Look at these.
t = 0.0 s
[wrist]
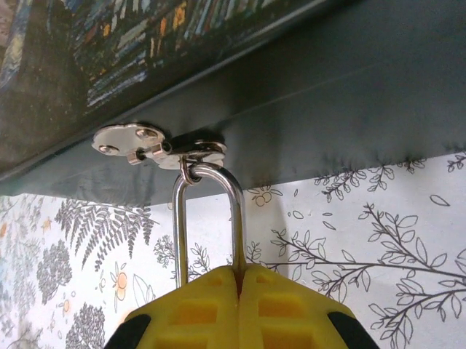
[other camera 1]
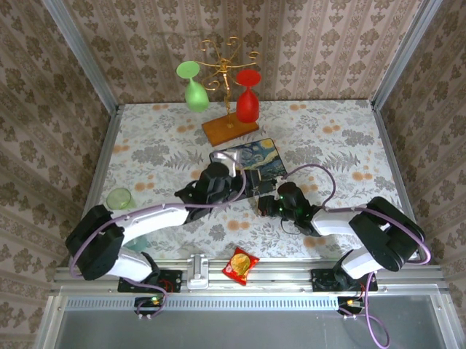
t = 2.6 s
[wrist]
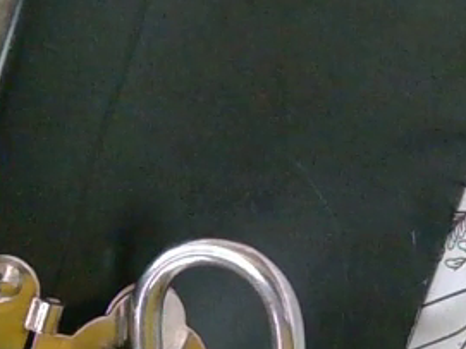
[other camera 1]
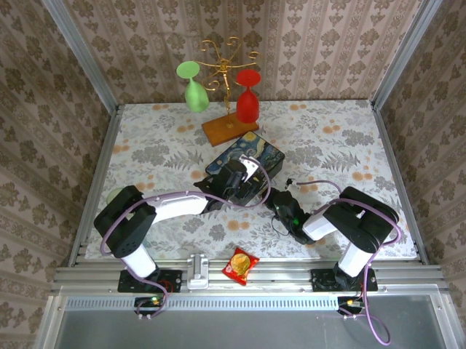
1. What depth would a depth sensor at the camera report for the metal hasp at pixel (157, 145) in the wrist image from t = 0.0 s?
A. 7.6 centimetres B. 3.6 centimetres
A. 7.6 centimetres
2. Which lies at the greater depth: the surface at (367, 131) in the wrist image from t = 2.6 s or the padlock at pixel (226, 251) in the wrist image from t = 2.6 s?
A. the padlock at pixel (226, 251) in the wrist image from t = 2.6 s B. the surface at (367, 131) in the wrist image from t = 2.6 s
B. the surface at (367, 131) in the wrist image from t = 2.6 s
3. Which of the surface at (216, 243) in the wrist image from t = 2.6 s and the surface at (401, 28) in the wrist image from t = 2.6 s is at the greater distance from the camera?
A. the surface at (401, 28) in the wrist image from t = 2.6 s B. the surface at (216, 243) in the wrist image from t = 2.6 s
A. the surface at (401, 28) in the wrist image from t = 2.6 s
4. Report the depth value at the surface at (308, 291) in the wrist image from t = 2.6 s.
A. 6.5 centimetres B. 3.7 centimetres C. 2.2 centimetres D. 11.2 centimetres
D. 11.2 centimetres
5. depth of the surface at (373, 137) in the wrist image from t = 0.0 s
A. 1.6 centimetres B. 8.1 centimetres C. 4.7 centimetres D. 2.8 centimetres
B. 8.1 centimetres
